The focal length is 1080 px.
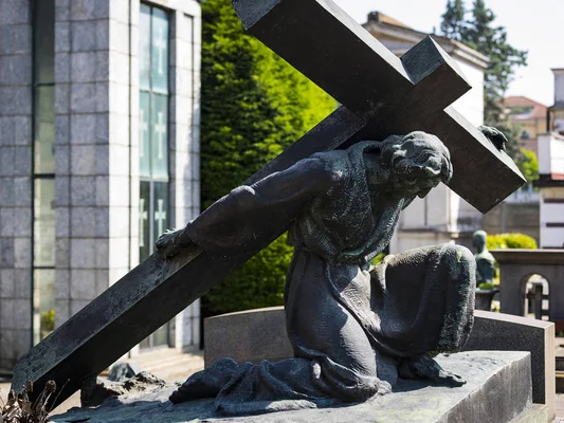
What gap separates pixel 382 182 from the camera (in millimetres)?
5824

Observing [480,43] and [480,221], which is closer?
[480,221]

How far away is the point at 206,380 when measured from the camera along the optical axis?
5902 mm

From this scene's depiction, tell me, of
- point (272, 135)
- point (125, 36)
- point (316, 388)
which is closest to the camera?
point (316, 388)

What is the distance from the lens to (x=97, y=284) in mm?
13919

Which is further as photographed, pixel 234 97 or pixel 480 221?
pixel 480 221

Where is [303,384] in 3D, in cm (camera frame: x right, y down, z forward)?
(11, 90, 562)

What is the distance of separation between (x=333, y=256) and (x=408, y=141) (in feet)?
2.46

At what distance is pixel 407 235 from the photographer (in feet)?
78.9

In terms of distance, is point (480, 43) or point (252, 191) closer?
point (252, 191)

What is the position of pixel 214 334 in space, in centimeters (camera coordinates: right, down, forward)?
(-54, 98, 856)

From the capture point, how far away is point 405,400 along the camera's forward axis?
18.2 ft

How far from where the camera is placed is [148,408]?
598cm

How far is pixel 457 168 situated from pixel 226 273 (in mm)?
1568

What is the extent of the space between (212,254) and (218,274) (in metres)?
0.24

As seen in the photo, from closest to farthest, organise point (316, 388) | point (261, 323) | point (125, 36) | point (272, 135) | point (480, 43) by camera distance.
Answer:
point (316, 388)
point (261, 323)
point (125, 36)
point (272, 135)
point (480, 43)

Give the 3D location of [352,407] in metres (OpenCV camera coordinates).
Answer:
(0.36, 0.99, 5.44)

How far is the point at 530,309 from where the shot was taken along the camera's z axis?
1538cm

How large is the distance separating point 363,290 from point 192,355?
9525 millimetres

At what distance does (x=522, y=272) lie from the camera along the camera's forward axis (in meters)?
13.1

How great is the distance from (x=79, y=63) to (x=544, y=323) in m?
8.18

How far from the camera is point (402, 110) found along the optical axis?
6119 mm

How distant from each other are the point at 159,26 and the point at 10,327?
4638mm
